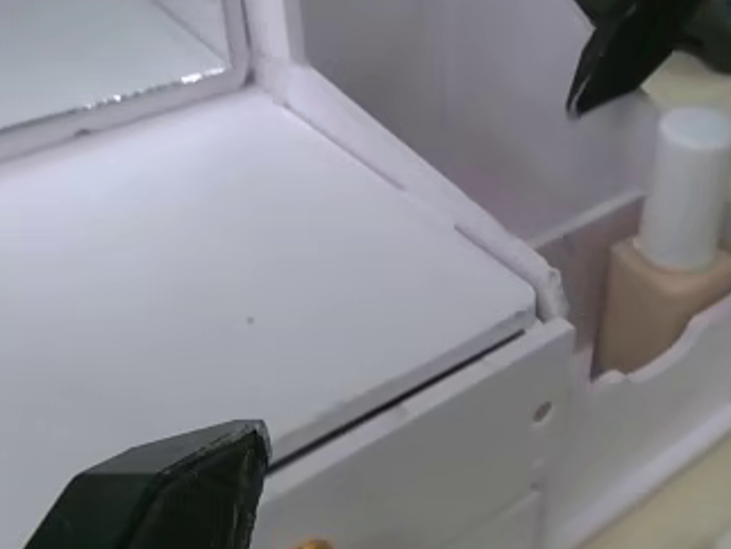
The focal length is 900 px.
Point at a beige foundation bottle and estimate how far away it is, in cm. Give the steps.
Pixel: (670, 257)
Opposite edges: (663, 349), (697, 109)
Span in pixels = sqrt((697 - 663)^2 + (349 - 109)^2) = 242 px
Real span ≈ 7.4 cm
Distance from the camera = focal length * real span / span in pixels = 900 * 7.4 / 242 = 27.5 cm
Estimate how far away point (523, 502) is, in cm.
23.8
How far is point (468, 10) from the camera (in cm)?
34.4
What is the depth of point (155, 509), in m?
0.072
